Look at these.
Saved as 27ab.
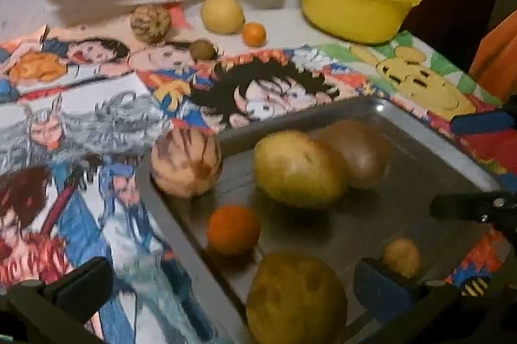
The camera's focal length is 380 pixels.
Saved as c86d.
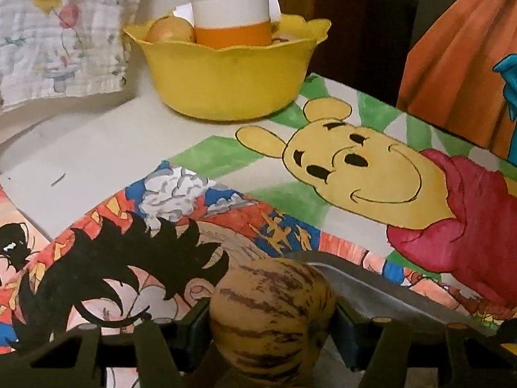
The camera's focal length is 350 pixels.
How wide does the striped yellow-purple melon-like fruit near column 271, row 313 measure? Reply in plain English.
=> About 4.9 cm.
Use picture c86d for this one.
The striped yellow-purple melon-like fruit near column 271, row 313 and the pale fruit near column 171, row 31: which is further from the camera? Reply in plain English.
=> The more distant is the pale fruit.
